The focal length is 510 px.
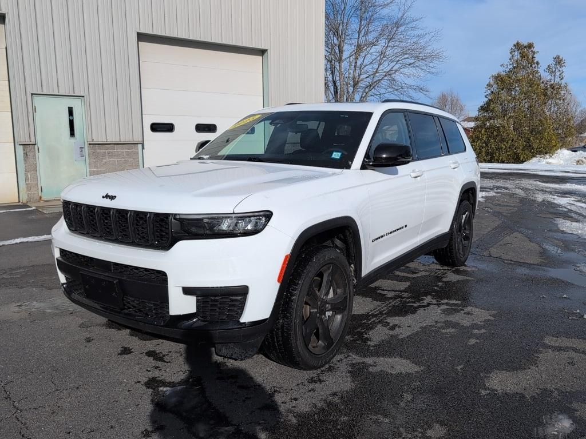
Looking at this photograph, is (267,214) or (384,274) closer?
(267,214)

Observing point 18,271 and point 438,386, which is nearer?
point 438,386

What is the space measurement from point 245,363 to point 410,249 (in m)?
1.93

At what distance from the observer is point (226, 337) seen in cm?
274

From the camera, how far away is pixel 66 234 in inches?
134

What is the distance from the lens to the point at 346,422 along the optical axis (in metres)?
2.72

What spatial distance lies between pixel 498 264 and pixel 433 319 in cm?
234

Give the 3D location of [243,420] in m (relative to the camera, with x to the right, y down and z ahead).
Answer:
(-0.27, 1.08, 2.72)

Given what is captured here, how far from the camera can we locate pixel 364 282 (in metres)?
3.83

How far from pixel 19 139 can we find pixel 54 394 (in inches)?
330

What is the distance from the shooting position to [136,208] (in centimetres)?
289

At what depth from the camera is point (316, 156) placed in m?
3.97

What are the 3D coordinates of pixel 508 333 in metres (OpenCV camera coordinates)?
(1.69, 0.90, 4.00)

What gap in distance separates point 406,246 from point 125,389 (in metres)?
2.59

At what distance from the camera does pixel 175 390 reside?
304cm

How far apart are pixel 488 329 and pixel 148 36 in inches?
394

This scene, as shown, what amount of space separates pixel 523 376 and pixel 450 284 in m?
2.10

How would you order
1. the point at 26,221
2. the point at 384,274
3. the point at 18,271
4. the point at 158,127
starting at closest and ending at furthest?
the point at 384,274
the point at 18,271
the point at 26,221
the point at 158,127

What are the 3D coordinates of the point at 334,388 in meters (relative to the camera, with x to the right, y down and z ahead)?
(0.25, 1.03, 3.09)

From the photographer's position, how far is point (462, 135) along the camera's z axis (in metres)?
6.27

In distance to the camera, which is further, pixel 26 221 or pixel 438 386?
pixel 26 221

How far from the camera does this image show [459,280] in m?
5.50

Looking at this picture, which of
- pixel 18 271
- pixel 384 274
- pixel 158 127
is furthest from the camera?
pixel 158 127
